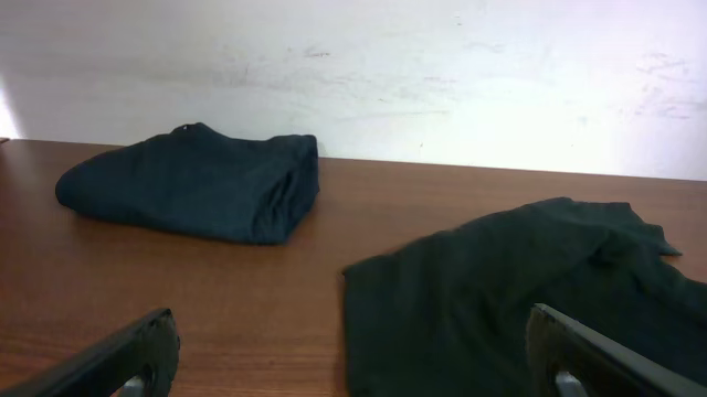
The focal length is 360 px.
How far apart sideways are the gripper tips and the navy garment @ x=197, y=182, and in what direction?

187 mm left

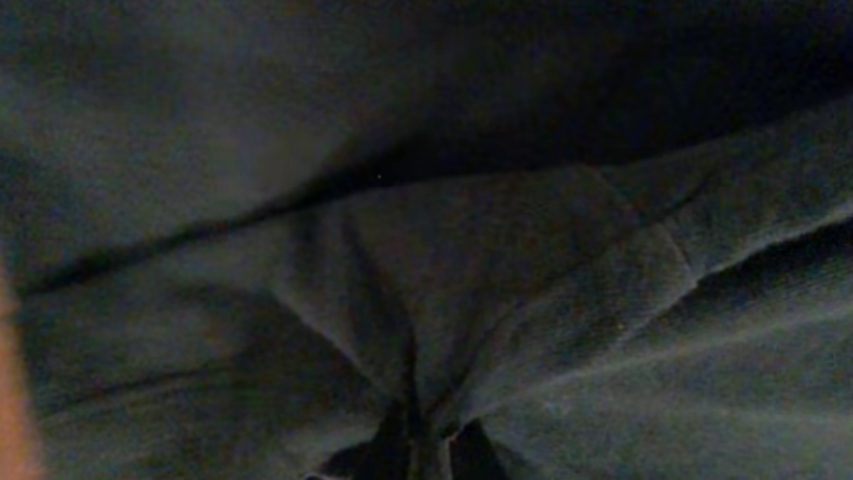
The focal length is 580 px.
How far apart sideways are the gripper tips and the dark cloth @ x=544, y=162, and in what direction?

21 mm right

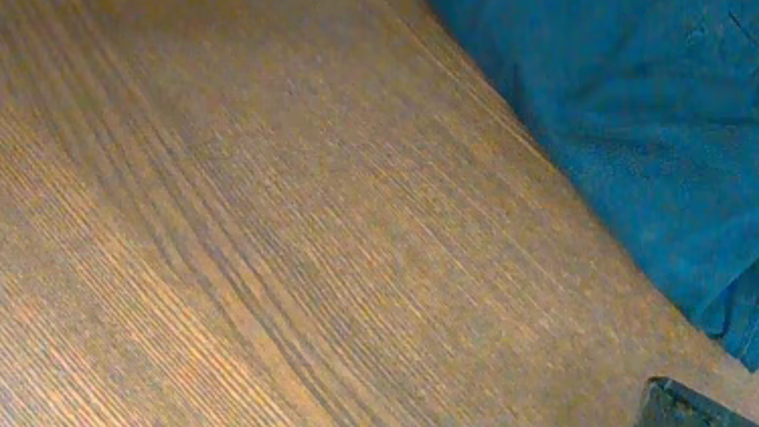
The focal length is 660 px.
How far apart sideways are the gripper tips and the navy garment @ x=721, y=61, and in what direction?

196 mm right

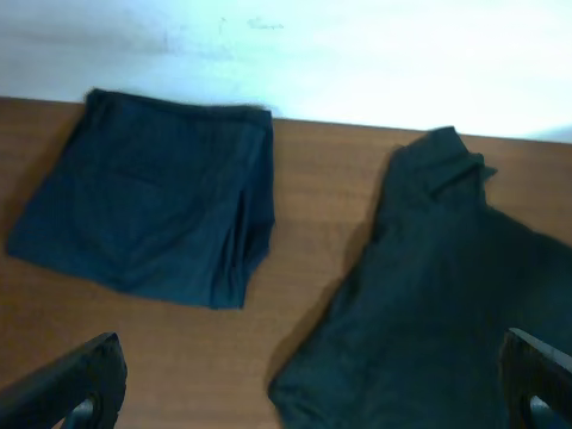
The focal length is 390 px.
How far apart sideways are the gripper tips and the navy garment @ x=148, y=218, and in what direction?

198 mm left

